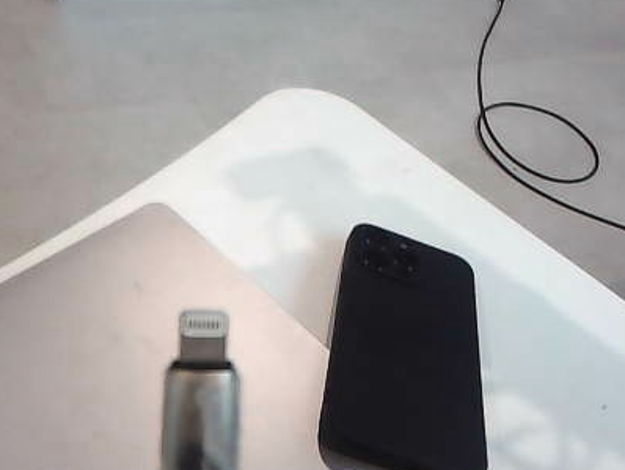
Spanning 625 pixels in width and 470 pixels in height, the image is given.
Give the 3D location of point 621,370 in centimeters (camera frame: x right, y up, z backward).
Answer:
(18.0, -8.0, -43.0)

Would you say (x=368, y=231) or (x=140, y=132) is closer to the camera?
(x=368, y=231)

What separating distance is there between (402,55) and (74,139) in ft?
2.876

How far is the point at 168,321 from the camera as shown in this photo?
0.354m

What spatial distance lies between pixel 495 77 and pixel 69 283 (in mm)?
1702

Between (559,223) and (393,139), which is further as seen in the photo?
(559,223)

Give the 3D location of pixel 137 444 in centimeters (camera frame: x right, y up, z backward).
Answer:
(-7.8, -9.3, -30.6)

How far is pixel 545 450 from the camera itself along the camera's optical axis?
380 millimetres

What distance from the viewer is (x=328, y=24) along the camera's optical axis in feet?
6.228

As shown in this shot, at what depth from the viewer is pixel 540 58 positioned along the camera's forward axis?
2.005 m

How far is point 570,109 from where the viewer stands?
187.5 cm

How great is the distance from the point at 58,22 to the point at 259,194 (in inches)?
54.87

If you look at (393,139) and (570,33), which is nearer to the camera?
(393,139)

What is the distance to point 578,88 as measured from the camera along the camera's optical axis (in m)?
1.946

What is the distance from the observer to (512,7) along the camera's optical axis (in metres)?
2.161

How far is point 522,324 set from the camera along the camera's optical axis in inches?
17.19

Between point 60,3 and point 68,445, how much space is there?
161.8 cm
